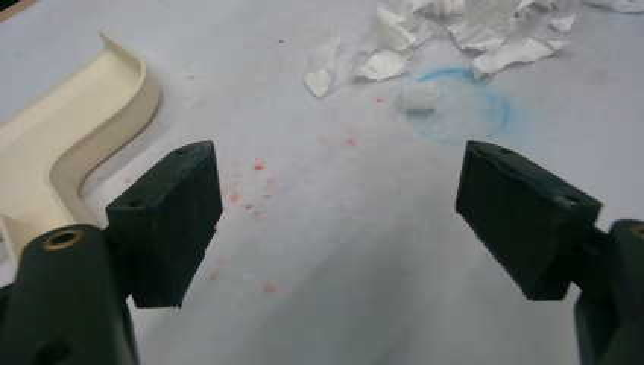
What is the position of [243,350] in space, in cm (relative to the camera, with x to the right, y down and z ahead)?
(-2.8, 5.9, 11.6)

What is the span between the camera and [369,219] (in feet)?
0.438

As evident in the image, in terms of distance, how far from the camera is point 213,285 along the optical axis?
0.428 ft

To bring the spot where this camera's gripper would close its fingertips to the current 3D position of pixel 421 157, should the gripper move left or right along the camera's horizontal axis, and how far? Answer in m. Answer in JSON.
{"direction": "right", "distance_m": 0.039}

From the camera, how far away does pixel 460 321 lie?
4.27 inches

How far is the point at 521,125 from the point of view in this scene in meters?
0.144

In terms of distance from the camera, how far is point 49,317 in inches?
1.97

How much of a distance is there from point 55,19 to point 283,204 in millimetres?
305

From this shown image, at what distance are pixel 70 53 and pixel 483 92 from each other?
29.2 cm

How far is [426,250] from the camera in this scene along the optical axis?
12.3cm

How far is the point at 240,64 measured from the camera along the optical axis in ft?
0.667

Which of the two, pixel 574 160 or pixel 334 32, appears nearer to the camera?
pixel 574 160

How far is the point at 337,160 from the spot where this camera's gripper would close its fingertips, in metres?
0.044

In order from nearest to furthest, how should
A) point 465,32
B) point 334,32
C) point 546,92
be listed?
point 546,92
point 465,32
point 334,32

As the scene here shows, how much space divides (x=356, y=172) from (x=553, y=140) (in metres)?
0.083

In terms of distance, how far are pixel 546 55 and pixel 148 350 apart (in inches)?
8.59

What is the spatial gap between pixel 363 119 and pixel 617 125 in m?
0.106

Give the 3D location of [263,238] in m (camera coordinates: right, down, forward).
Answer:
(-0.024, 0.023, 0.138)

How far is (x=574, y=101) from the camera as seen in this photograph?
0.145 m

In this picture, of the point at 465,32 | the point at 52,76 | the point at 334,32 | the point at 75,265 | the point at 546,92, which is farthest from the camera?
the point at 52,76

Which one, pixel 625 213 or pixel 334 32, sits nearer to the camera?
pixel 625 213

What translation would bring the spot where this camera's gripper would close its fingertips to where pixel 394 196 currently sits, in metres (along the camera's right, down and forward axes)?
(0.025, 0.010, 0.029)

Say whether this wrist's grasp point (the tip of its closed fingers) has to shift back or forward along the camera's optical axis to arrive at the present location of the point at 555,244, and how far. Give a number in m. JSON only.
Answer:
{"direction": "back", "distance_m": 0.038}

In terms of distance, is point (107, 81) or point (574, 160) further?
point (107, 81)

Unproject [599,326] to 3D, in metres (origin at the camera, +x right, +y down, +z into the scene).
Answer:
(0.054, 0.028, 0.063)

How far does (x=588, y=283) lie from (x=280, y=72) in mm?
171

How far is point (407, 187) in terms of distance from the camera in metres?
0.138
